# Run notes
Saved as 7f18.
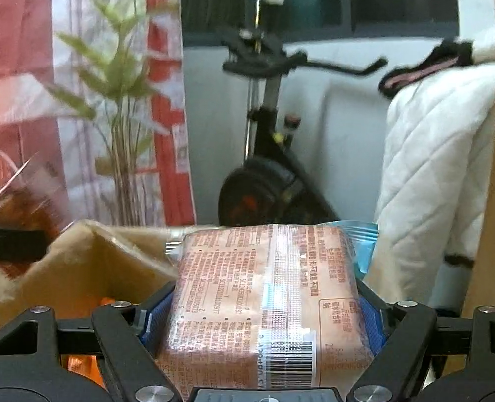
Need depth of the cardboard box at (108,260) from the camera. 36.1 cm
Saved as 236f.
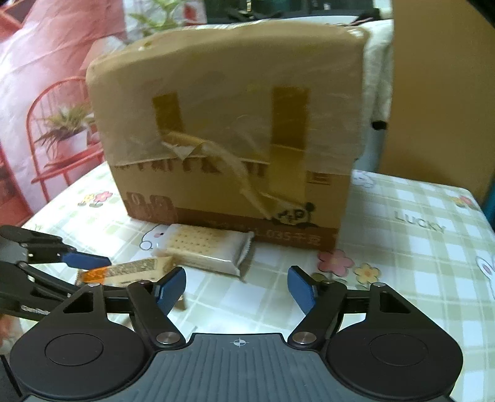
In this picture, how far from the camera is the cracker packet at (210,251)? 24.1 cm
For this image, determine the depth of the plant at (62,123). 67.3 cm
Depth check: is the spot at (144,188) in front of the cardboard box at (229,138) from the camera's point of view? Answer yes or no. No
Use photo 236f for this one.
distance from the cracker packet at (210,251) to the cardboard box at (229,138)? 11.6 cm
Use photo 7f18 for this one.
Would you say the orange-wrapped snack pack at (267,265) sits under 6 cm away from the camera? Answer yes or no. No
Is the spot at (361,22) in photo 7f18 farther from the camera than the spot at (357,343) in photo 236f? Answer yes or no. Yes
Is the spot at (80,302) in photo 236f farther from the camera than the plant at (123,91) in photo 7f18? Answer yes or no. No
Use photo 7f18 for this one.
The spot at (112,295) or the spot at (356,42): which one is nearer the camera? The spot at (112,295)
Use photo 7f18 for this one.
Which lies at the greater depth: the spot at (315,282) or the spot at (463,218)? The spot at (463,218)
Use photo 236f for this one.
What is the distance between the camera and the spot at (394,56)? 34.4 cm
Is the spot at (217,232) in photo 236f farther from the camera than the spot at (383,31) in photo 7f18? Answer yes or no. No
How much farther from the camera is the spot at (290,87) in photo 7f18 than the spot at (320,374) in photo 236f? 140.2 cm
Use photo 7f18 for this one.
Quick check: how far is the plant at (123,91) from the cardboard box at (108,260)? 71.6 cm
